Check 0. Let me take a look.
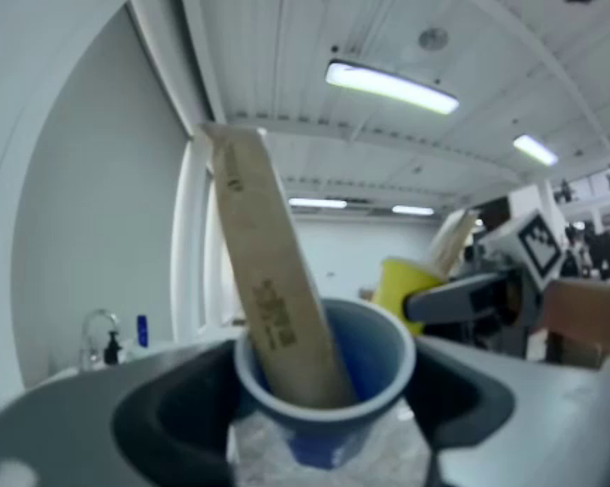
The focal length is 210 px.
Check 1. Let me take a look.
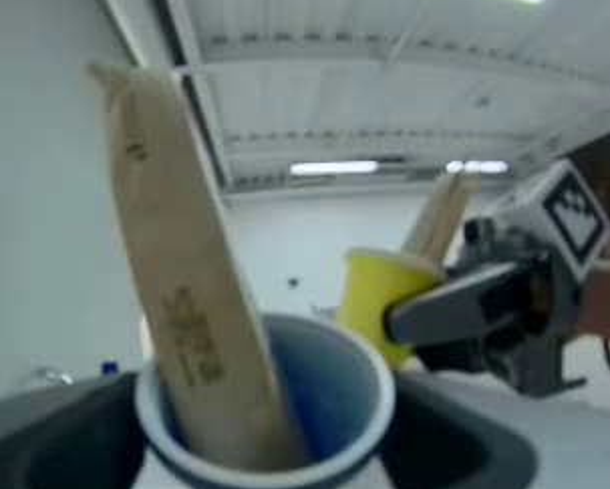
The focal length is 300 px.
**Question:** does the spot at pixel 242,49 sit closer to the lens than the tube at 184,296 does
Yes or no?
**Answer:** No

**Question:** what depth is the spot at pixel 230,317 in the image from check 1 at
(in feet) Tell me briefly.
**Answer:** I'd say 0.3 ft.

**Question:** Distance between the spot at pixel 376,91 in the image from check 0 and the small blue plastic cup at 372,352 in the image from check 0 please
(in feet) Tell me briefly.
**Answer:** ~6.1 ft

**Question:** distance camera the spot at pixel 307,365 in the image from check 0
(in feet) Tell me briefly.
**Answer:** Roughly 0.3 ft.

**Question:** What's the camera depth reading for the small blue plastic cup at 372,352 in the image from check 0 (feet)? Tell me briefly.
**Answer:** I'd estimate 0.4 ft.

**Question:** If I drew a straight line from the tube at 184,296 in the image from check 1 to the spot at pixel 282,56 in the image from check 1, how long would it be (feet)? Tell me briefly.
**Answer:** Roughly 7.6 ft in a straight line.

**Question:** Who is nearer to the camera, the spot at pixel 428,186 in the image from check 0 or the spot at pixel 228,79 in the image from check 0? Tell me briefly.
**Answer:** It's the spot at pixel 228,79 in the image from check 0.

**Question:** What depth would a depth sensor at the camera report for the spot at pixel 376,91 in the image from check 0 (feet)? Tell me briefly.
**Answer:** Somewhere near 4.5 ft.

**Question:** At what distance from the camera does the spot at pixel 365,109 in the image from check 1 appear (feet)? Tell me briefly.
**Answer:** I'd say 10.6 ft.

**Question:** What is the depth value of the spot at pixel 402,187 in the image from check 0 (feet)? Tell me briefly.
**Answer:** It's about 14.0 ft away.

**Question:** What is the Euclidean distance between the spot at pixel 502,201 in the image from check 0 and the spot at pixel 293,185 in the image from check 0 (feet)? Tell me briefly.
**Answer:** Straight line: 17.1 ft.

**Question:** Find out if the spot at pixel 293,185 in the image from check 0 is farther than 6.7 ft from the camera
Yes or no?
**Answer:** Yes

